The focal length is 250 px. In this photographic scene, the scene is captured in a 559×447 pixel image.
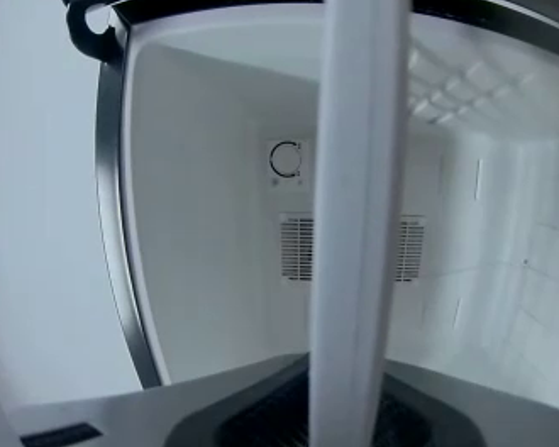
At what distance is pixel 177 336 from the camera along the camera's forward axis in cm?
17.5

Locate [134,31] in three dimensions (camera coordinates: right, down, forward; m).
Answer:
(-0.080, -0.099, 0.114)

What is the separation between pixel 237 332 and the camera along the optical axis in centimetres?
27.8

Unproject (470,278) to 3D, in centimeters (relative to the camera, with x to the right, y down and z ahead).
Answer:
(27.0, 7.9, 29.8)

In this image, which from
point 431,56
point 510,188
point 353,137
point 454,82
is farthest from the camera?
point 510,188

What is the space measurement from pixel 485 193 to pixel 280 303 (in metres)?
0.326

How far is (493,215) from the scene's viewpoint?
273mm

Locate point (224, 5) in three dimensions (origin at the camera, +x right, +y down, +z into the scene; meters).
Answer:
(-0.032, -0.108, 0.109)

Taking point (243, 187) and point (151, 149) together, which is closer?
point (151, 149)

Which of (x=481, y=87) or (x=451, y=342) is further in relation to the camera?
(x=451, y=342)

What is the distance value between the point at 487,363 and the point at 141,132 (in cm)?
50.8

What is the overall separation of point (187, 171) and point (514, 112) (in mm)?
276

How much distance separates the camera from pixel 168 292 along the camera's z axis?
6.66 inches

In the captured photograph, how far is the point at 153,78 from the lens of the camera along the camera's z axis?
13.1 centimetres

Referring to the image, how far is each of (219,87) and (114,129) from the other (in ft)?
0.270

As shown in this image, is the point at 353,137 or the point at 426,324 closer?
the point at 353,137

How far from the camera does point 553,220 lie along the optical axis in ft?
0.672

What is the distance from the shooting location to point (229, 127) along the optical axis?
22.8cm

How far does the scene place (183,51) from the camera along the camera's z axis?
5.76 inches

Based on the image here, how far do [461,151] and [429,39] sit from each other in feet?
0.751

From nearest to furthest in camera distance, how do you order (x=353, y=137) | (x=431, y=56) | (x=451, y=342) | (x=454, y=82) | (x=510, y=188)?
1. (x=353, y=137)
2. (x=431, y=56)
3. (x=454, y=82)
4. (x=510, y=188)
5. (x=451, y=342)

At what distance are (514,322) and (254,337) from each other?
0.376 metres

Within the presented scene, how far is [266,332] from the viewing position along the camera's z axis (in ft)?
1.197
